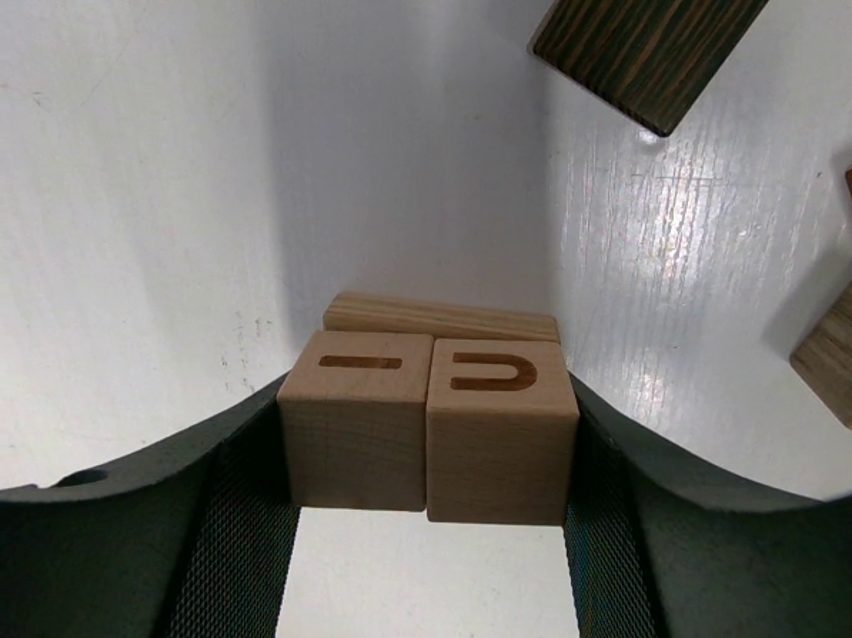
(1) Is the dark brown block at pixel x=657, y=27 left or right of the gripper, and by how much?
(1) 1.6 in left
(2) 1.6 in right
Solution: 2
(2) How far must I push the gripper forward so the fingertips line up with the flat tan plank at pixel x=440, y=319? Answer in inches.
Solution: 0.3 in.
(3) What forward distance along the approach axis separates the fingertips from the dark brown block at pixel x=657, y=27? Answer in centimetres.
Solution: 1.5 cm.
